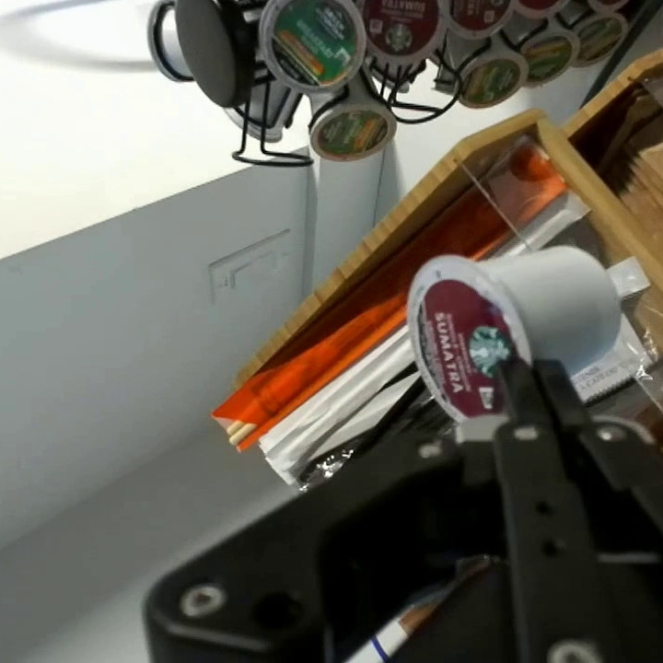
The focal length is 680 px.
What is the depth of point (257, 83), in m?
0.361
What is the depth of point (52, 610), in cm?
86.3
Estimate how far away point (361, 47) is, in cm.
33.0
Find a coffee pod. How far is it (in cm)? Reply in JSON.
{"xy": [529, 307], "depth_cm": 17.2}
